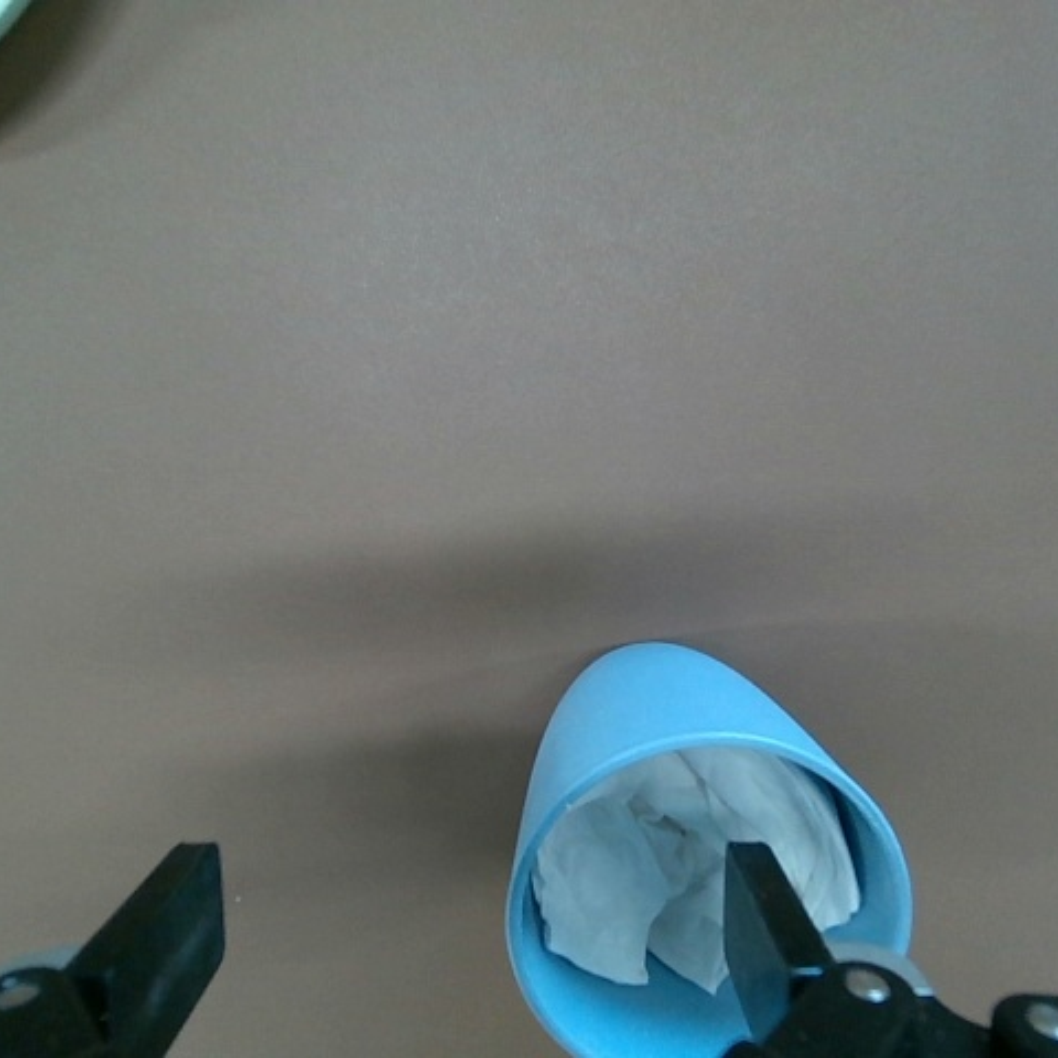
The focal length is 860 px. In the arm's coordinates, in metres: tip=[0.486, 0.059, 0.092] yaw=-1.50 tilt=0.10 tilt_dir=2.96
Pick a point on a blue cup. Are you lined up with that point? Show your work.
Blue cup: at (651, 699)
Going straight down, the gripper lands at: (504, 678)
Offset right in the image ≈ 0.037 m
Offset up in the image ≈ 0.018 m, ignoring height (the point only appears below the landing spot because of the viewpoint)
Image right, in the arm's axes = (cos(yaw), sin(yaw)) = (cos(-1.50), sin(-1.50)) = (0.071, -0.997)
Image up, in the arm's axes = (-sin(yaw), cos(yaw)) = (0.997, 0.071)
Move = offset right · image right + offset up · image up = 0.037 · (0.071, -0.997) + 0.018 · (0.997, 0.071) = (0.021, -0.036) m
Goal = tip + move = (0.486, 0.059) + (0.021, -0.036) = (0.507, 0.023) m
Length of the move = √(0.021² + (-0.036)²) = 0.042 m
Lined up (within 0.02 m)? 0.042 ≥ 0.02, so no
